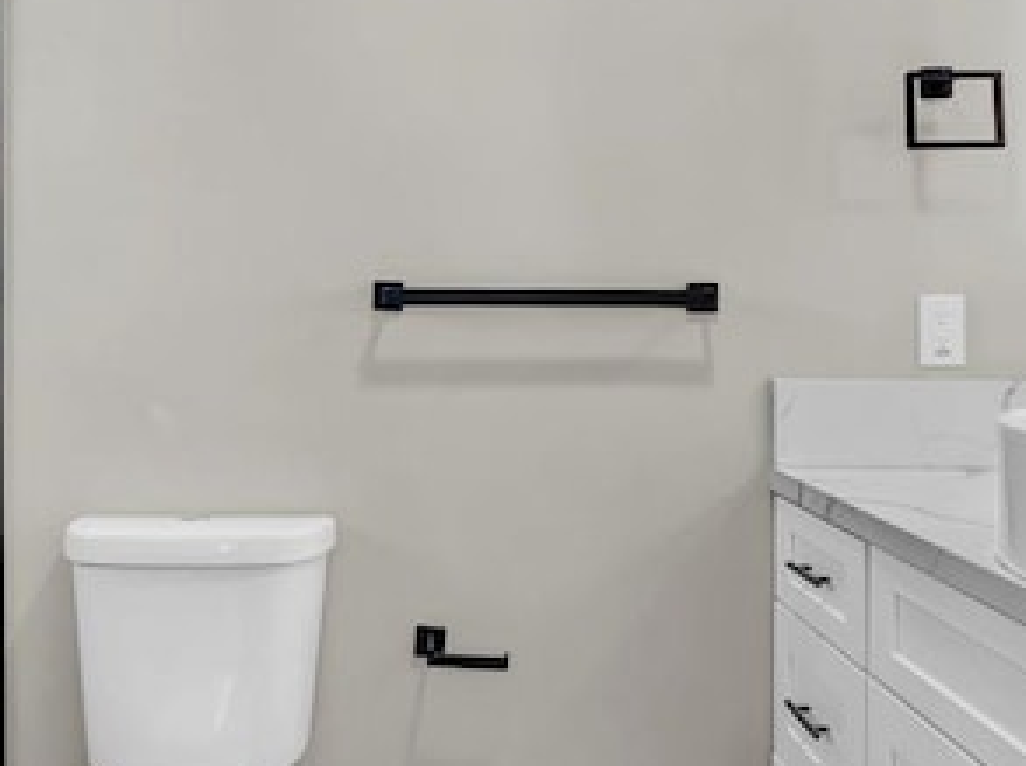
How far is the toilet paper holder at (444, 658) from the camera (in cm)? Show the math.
Edge pixels: (412, 647), (509, 655)
Actual span ≈ 16.0 cm
Span in the image = √((509 - 412)² + (655 - 647)²) = 97 px
Focal length ≈ 1350 px
Distance from the camera = focal length × actual span / span in the image = 1350 × 16.0 / 97 = 222.7 cm
